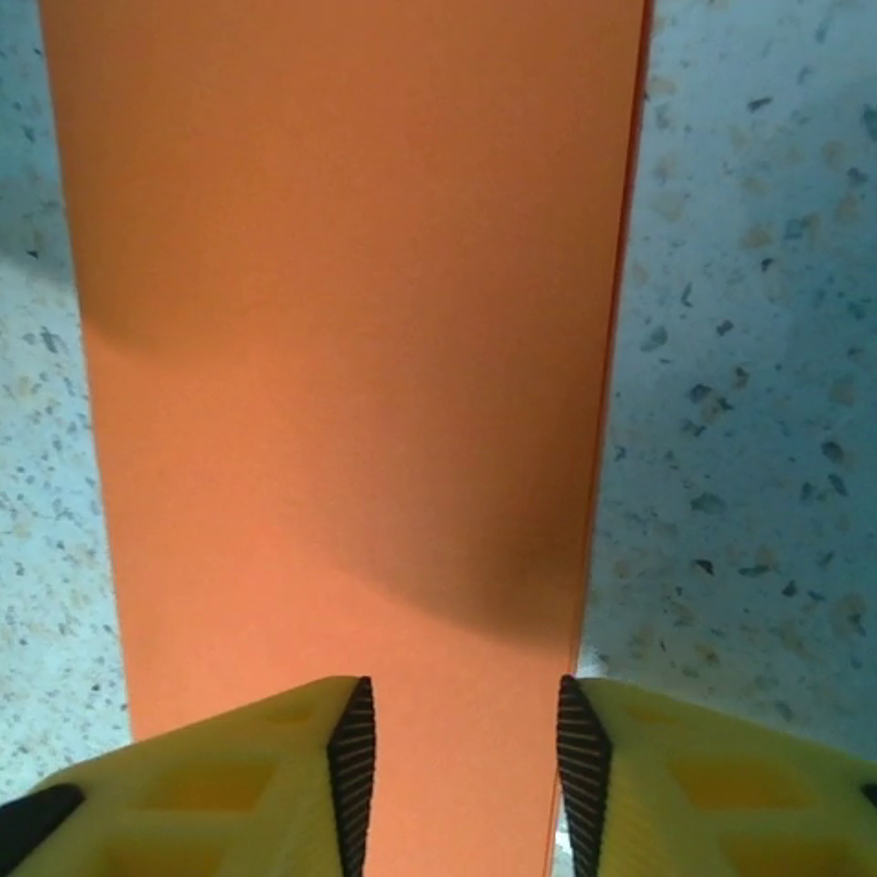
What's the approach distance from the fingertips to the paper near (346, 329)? 1.2 in.
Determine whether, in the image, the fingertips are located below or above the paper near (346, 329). Below.
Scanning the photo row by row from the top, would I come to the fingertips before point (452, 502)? No.
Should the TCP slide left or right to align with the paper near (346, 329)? Left.
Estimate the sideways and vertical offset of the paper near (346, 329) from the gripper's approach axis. 0.7 in left and 1.6 in up.
